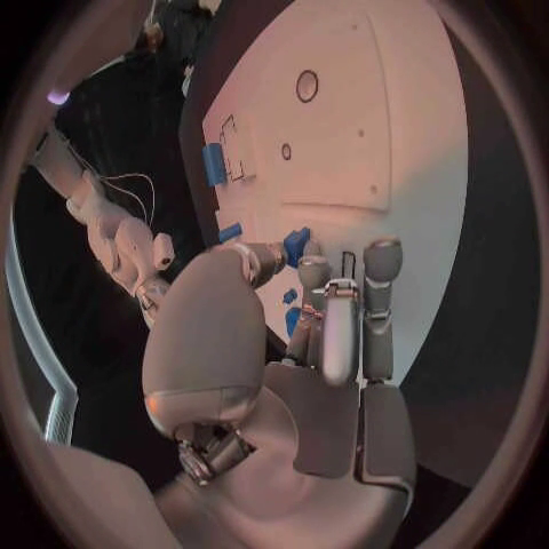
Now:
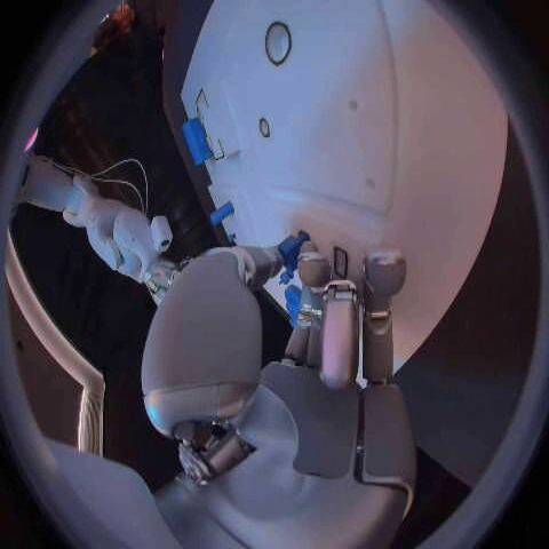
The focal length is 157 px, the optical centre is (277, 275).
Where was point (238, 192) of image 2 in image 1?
[247, 215]
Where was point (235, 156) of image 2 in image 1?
[250, 179]
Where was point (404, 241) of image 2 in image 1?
[400, 234]
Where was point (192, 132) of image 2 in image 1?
[211, 155]
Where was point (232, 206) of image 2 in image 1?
[240, 227]
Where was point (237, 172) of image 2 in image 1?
[250, 194]
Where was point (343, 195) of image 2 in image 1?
[349, 202]
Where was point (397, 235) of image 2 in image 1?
[394, 230]
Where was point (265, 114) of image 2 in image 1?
[289, 141]
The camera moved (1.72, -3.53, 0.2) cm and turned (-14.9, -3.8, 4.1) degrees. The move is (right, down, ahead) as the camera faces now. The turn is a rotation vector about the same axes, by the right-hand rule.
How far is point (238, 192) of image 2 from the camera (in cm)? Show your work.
Match in image 1: (247, 215)
Lens distortion: too large to triangulate
Depth ≈ 20.5 cm
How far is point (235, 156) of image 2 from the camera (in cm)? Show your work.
Match in image 1: (250, 179)
Lens distortion: too large to triangulate
Depth ≈ 16.5 cm
